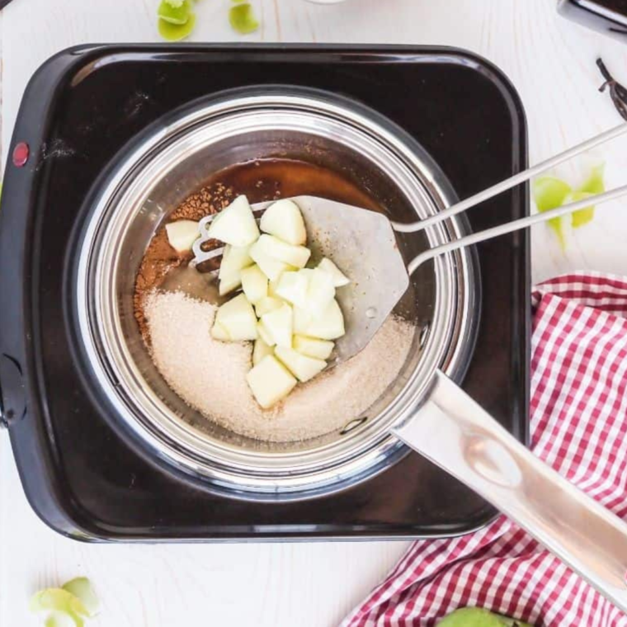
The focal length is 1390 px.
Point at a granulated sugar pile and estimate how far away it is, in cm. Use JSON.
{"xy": [231, 364], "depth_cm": 66.1}
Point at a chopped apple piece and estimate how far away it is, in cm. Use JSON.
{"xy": [283, 251], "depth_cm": 65.2}
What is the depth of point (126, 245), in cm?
66.3
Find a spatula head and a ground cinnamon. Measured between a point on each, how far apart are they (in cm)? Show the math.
Spatula head: at (351, 256), depth ≈ 65.8 cm
Ground cinnamon: at (166, 253), depth ≈ 67.1 cm
Gap in the image plane ≈ 8.9 cm
Depth gap = 67.1 - 65.8 = 1.3 cm
Total distance = √(gap in the image plane² + depth gap²) = √(8.9² + 1.3²) = 9.0 cm
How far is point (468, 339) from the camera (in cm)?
65.2
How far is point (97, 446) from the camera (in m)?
0.658
